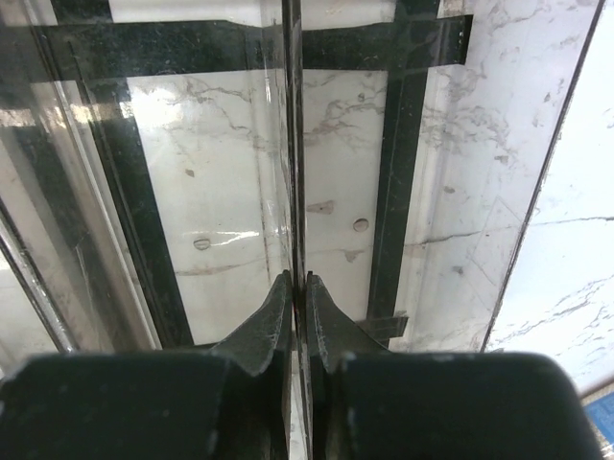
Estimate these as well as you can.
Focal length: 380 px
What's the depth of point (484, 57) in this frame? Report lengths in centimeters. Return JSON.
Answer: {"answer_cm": 15.8}
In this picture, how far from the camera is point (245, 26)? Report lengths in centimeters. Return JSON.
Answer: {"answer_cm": 13.5}
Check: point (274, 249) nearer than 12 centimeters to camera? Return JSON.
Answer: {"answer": false}
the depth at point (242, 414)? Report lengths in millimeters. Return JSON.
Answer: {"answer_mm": 44}
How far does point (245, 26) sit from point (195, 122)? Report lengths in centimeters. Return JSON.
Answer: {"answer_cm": 4.1}
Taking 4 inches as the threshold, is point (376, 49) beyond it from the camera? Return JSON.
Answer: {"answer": true}
